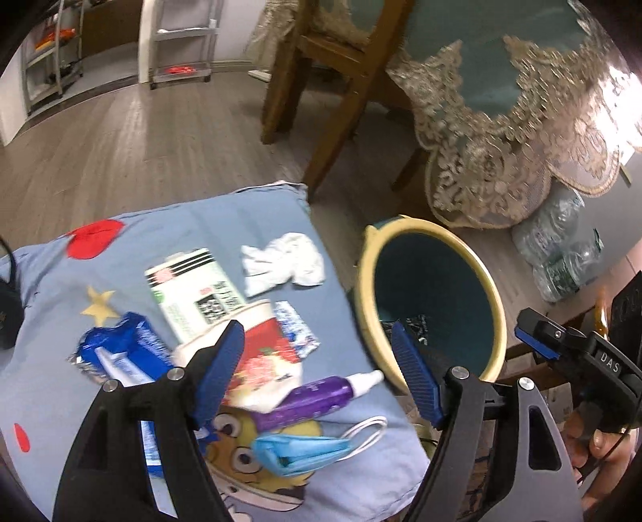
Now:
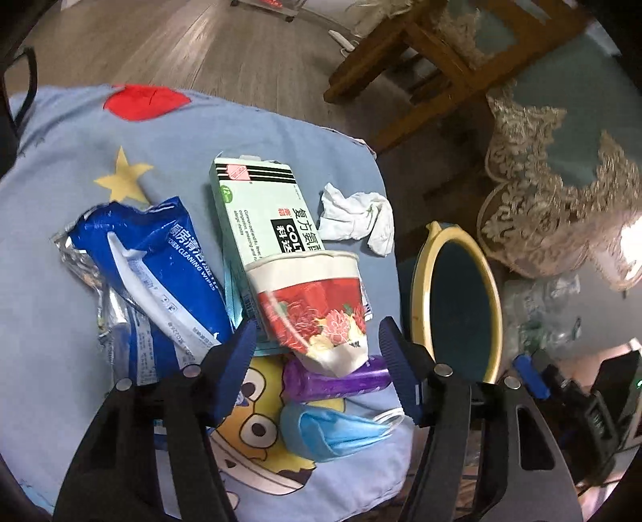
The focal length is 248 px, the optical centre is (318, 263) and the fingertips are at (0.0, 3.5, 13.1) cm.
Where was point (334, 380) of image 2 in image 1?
[268, 413]
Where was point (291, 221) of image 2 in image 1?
[212, 296]
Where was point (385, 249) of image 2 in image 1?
[317, 278]
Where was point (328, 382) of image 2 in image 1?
[267, 415]
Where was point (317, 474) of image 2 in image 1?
[313, 488]
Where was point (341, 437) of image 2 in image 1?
[300, 455]
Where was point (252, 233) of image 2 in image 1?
[184, 318]
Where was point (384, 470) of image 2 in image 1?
[389, 474]
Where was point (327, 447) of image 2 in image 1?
[279, 465]
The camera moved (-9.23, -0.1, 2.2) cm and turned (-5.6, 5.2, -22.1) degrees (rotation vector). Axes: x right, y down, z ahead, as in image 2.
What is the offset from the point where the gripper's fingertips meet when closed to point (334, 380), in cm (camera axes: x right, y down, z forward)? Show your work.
Match in image 1: (268, 413)
Lens distortion: too large to triangulate
Estimated depth ≈ 15.3 cm
Right of the camera ≈ 1.1 cm
Down from the camera ≈ 7.9 cm
From the fingertips = (right, down, depth) - fingertips = (1.1, 7.9, 15.3) - (0.0, 3.5, 13.1) = (1.1, 4.4, 2.2) cm
Between the fingers? no
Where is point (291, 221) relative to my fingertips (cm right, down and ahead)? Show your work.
Match in image 1: (212, 296)
Lens distortion: too large to triangulate
Estimated depth ≈ 17.1 cm
Right of the camera = (x - centre x) × depth / focal length = (291 - 318) × 17.1 / 248 = -1.9 cm
Down from the camera = (y - centre y) × depth / focal length = (221 - 263) × 17.1 / 248 = -2.9 cm
From the fingertips = (right, down, depth) - fingertips = (-1.9, -2.9, 17.1) - (0.0, 3.5, 13.1) = (-1.9, -6.4, 4.0) cm
Between the fingers? no
